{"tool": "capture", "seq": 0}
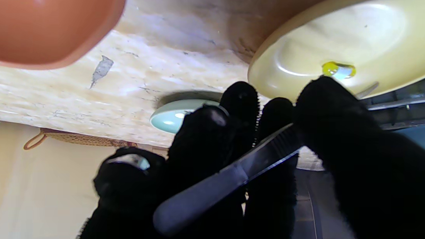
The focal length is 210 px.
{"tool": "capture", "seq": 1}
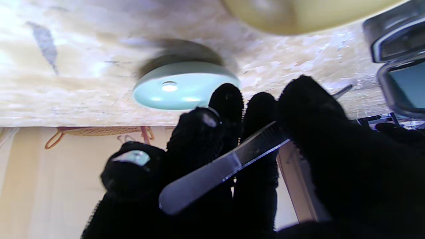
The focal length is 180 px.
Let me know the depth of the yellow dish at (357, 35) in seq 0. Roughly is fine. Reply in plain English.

In camera coordinates, the yellow dish at (357, 35) in seq 0 has a depth of 11 cm.

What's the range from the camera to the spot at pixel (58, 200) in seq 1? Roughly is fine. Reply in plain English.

Seen from the camera, the spot at pixel (58, 200) in seq 1 lies at a depth of 29 cm.

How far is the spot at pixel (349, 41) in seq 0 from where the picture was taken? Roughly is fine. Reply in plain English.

The estimated depth of the spot at pixel (349, 41) in seq 0 from the camera is 12 cm.

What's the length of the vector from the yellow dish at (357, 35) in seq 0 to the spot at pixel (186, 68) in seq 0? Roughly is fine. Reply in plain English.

The distance separating the yellow dish at (357, 35) in seq 0 and the spot at pixel (186, 68) in seq 0 is roughly 11 cm.

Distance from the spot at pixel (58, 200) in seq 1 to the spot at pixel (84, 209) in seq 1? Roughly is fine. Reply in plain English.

Going straight from the spot at pixel (84, 209) in seq 1 to the spot at pixel (58, 200) in seq 1 covers 4 cm.

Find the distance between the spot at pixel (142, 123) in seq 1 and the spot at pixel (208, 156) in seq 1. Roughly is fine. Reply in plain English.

Taking depth into account, the spot at pixel (142, 123) in seq 1 and the spot at pixel (208, 156) in seq 1 are 32 cm apart.

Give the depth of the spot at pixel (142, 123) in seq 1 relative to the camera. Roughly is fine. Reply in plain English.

The distance from the camera to the spot at pixel (142, 123) in seq 1 is 37 cm.

